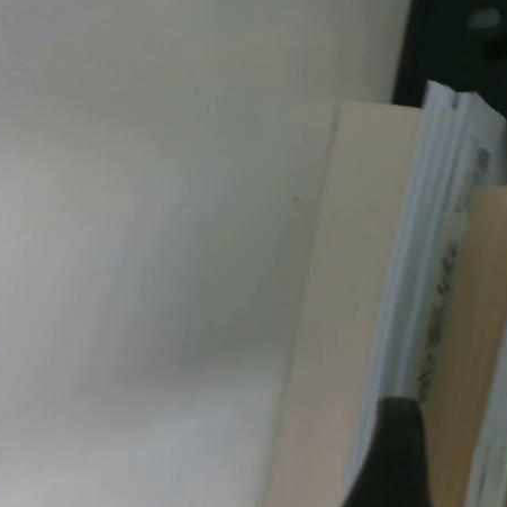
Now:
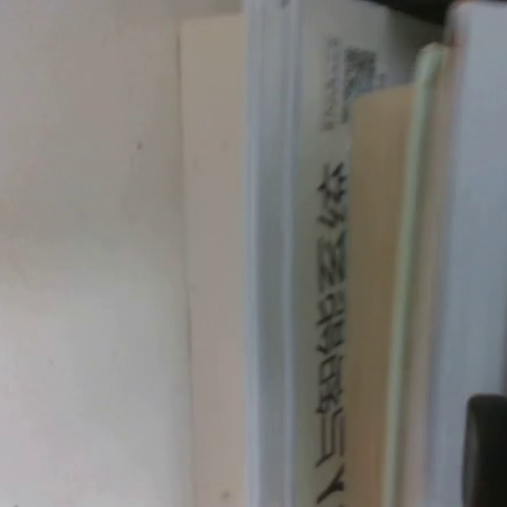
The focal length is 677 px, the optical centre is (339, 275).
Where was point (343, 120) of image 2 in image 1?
[465, 206]
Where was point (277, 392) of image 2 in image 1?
hidden
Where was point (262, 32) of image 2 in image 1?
[436, 125]
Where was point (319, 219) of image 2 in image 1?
[437, 286]
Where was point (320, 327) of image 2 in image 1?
[418, 383]
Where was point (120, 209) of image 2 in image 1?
[275, 252]
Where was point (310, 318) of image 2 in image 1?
[415, 371]
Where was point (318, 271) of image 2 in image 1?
[428, 330]
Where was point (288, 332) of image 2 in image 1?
[400, 382]
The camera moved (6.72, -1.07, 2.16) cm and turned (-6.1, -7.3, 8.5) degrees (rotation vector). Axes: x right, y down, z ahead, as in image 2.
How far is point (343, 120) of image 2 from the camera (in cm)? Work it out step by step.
Match in image 1: (465, 206)
Lens distortion: small
Without the rotation = (465, 206) rotated by (6.1, 7.3, -8.5) degrees = (542, 103)
Disparity in x = 542 - 343 = 199 px
Pixels from centre = 542 - 339 = 203 px
Depth = (focal length * move right - pixels from centre * move ahead) / disparity = (677 * 6.72 - 203 * 2.16) / 199 = (4549.44 - 438.48) / 199 = 4110.96 / 199 = 20.7 cm
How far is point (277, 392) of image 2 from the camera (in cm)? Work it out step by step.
Match in image 1: hidden, so can't triangulate
Estimated depth: about 20.4 cm
